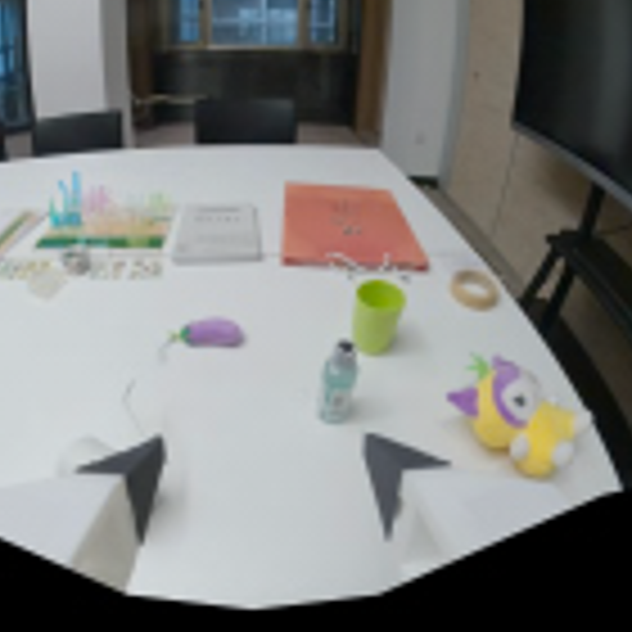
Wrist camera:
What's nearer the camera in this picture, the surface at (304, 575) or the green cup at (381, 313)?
It looks like the surface at (304, 575) is nearer.

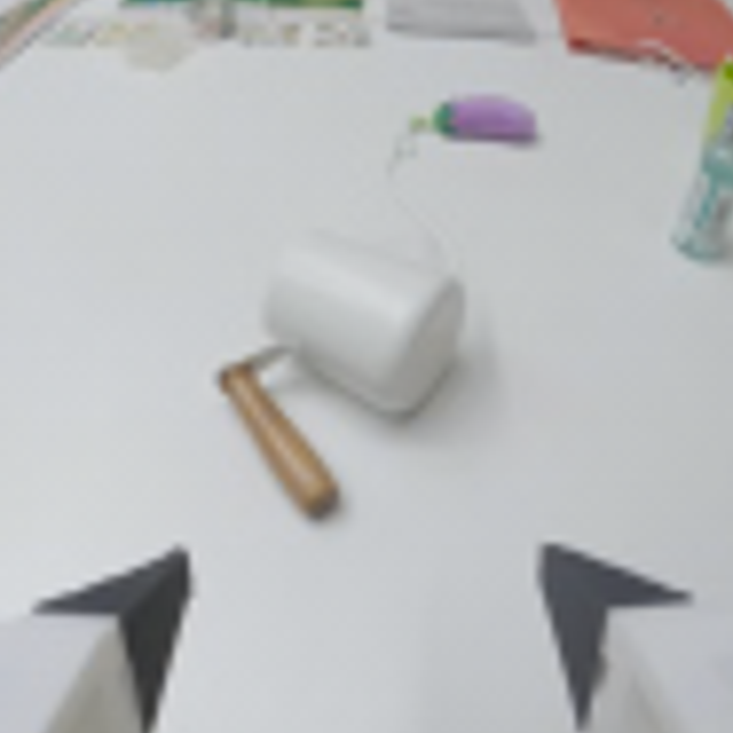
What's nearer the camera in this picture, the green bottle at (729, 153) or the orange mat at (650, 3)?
It looks like the green bottle is nearer.

